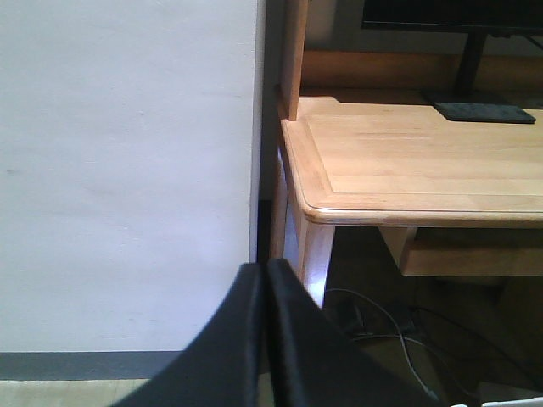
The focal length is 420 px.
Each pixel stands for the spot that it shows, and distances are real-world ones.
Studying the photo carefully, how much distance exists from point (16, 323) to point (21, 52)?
25.16 inches

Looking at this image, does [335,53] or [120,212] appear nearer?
[120,212]

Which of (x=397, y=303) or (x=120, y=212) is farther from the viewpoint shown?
(x=397, y=303)

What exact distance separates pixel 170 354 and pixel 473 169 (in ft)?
2.71

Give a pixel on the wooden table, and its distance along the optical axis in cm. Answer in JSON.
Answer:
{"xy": [407, 161], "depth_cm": 64.4}

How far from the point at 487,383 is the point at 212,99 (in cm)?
97.5

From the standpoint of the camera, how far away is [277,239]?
1043 mm

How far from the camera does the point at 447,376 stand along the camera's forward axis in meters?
1.09

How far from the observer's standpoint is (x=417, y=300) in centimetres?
141.5

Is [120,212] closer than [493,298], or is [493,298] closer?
[120,212]

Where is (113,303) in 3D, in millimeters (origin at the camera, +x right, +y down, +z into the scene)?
(-342, 269, 962)

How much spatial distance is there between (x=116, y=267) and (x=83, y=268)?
2.73 inches

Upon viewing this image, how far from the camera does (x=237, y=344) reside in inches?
3.00

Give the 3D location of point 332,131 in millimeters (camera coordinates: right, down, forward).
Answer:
(120, -96, 734)

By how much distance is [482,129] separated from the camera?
76.9 cm

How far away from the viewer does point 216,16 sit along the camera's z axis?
0.66 m

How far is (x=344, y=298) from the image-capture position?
4.614 ft

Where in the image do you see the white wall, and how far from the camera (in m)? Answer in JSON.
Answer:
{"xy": [128, 170], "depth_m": 0.794}

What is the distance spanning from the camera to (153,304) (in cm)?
97.1
